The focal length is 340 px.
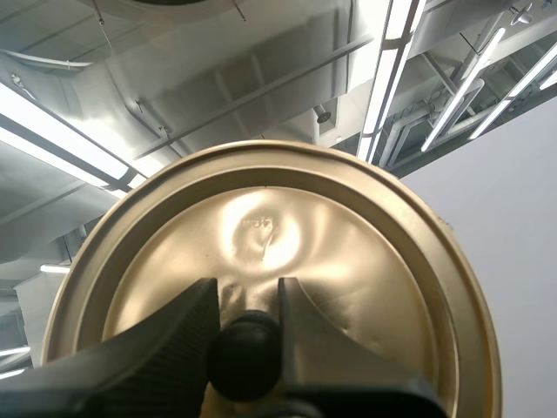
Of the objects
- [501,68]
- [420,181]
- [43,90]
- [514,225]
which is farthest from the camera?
[501,68]

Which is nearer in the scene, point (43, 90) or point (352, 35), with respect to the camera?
point (43, 90)

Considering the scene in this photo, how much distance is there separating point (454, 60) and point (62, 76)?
2684 mm

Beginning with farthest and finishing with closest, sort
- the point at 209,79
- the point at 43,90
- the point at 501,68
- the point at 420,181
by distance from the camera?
the point at 501,68 > the point at 209,79 > the point at 43,90 > the point at 420,181

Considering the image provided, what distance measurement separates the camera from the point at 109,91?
164.6 cm

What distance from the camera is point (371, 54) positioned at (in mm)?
1956

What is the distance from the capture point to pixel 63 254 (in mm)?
2986

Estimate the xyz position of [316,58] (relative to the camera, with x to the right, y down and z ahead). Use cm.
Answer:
(17.6, -83.0, 187.3)

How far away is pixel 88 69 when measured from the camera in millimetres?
1521

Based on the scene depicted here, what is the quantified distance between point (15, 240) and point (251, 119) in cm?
179.3

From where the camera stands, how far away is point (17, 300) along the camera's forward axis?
3018 mm

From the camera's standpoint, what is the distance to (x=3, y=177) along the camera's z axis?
5.782 feet

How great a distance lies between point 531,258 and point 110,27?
1638 mm

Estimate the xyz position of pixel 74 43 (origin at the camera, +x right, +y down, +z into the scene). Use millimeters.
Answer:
(-888, -697, 1413)

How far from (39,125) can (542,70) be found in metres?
3.316

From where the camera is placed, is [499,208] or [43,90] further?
[43,90]

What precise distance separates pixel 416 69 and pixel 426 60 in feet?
0.344

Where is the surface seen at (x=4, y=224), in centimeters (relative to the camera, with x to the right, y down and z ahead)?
(-173.5, 10.0, 207.6)

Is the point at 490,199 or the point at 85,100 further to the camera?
the point at 85,100

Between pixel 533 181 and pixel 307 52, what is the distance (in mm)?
1477

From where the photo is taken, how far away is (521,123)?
0.668 m

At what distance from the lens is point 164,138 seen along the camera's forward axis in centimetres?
198.6

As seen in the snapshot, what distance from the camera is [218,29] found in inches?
61.06
